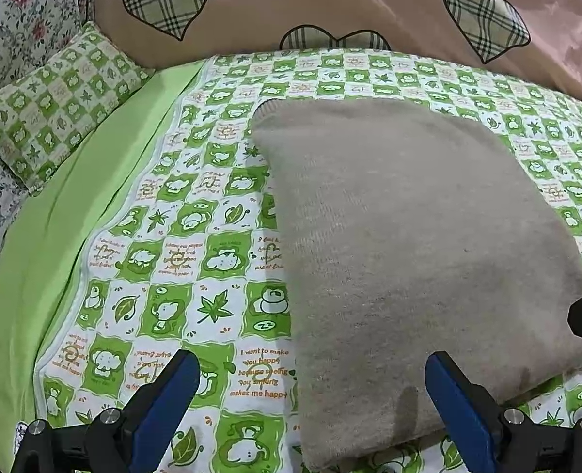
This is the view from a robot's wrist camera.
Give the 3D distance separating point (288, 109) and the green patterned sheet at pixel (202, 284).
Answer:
21.7 cm
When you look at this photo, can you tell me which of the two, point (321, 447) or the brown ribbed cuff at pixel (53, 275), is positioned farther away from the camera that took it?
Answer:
The camera can't see the brown ribbed cuff from here.
